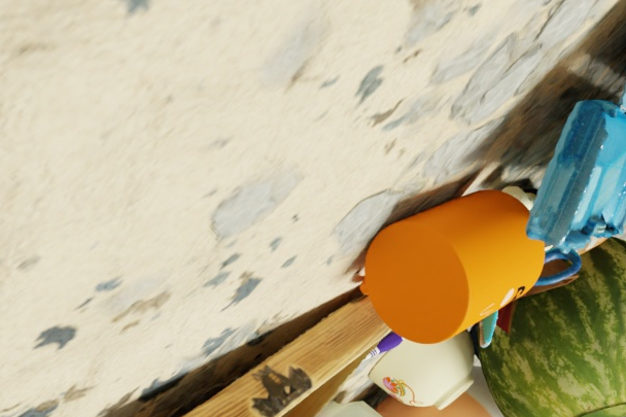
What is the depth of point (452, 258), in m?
0.58
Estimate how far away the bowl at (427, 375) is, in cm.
99.1
